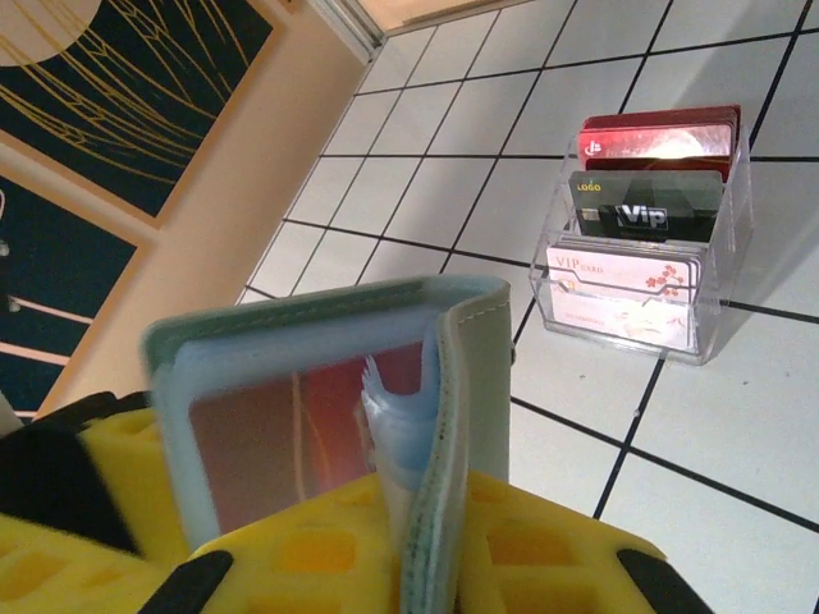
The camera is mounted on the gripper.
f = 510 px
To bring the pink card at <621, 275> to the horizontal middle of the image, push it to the left.
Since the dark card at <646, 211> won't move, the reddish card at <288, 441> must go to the right in the image to meet it.
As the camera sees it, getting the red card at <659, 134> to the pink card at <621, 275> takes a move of 17 mm left, 78 mm down and 13 mm forward.
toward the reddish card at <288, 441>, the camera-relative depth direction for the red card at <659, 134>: closer
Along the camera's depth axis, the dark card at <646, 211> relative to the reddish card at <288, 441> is farther.
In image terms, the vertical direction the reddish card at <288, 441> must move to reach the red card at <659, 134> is up.
